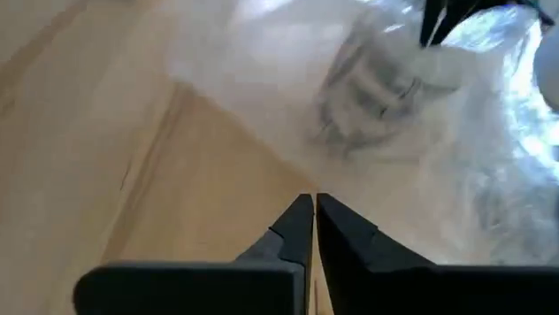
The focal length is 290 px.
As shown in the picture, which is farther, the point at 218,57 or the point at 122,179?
the point at 218,57

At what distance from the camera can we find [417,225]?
24.4cm

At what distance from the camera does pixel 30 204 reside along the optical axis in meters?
0.154

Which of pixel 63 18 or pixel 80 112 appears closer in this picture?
pixel 80 112

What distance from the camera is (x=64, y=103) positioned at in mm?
194

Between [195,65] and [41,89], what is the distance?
11.4 centimetres

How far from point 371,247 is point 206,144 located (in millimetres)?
170

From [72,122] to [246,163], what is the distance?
0.119m

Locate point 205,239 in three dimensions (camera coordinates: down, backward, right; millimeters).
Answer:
(51, -176, -46)

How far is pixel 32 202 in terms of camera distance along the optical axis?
0.155 metres

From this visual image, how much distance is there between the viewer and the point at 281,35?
0.332m

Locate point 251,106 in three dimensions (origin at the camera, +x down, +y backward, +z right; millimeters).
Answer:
(-45, -252, -24)

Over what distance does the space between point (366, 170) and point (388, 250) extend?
20.0 cm

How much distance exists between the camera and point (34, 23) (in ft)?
0.726

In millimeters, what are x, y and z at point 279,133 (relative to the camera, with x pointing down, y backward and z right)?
(-21, -247, 0)

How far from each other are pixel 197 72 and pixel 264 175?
11.2 centimetres

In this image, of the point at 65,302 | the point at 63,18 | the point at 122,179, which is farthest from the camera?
the point at 63,18

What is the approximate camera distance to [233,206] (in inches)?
7.66

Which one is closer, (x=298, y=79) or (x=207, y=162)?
(x=207, y=162)

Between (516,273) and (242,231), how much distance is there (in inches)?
6.49

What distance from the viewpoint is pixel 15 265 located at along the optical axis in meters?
0.138

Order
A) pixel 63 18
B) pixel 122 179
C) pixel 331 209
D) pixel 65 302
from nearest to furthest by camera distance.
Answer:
pixel 331 209
pixel 65 302
pixel 122 179
pixel 63 18

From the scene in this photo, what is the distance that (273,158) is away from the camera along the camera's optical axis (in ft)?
0.751
